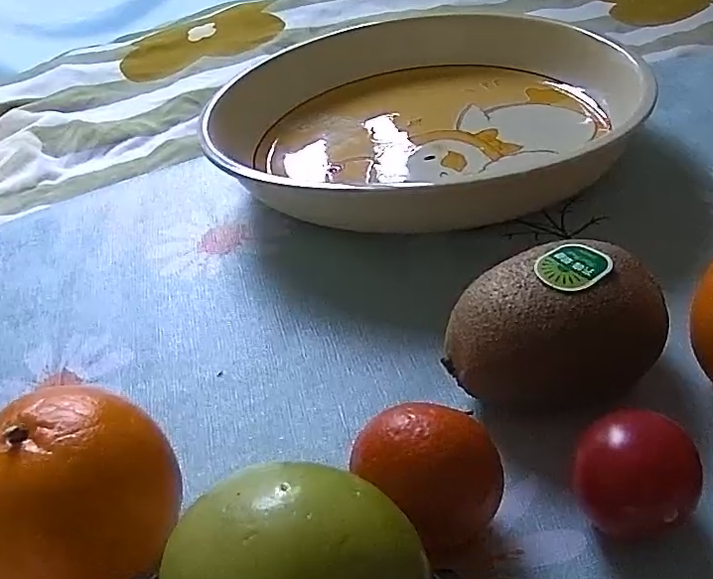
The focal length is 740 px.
the surface at 250,252 depth: 29.6 cm.
nearest to cam (the empty dish @ 427,115|the table @ 129,288): The table.
the orange @ 68,498 distance from viewpoint: 15.4 cm.
the surface at 296,115 vs the surface at 83,391 nearer camera: The surface at 83,391.
shallower of the surface at 171,338 and the surface at 72,466: The surface at 72,466.
the surface at 157,91 z distance from camera: 100.5 cm.
